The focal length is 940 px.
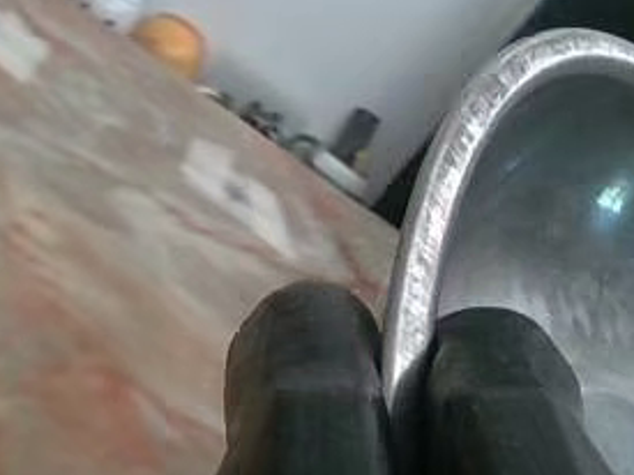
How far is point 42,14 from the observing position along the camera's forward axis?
74.3 cm

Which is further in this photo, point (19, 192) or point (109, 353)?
point (19, 192)

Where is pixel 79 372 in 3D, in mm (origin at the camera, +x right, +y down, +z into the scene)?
(-95, 54, 375)

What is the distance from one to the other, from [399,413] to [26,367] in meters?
0.296

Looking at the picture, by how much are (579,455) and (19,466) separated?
0.886 ft

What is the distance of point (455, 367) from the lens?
8.5cm

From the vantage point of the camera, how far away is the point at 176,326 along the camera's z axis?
0.464 m

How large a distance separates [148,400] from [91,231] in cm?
12.5

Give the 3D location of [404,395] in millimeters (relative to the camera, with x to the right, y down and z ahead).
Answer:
(8, 15, 86)

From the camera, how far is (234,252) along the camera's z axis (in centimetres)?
60.2

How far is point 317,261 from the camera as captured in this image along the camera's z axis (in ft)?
2.292

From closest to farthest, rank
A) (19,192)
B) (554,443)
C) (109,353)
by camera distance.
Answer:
(554,443), (109,353), (19,192)

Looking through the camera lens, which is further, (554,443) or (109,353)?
(109,353)

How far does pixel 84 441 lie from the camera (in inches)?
13.40

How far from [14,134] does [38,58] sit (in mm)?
146

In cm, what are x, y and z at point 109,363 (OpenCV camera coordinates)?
(-8.7, 5.3, 39.4)

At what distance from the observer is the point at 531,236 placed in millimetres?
162

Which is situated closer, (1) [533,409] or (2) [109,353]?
(1) [533,409]

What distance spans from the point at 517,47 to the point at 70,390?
0.272 meters

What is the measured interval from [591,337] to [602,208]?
24 millimetres

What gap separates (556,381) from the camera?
0.083m

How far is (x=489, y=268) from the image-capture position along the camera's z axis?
0.499 feet

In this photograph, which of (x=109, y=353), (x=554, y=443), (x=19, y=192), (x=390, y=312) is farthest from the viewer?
(x=19, y=192)
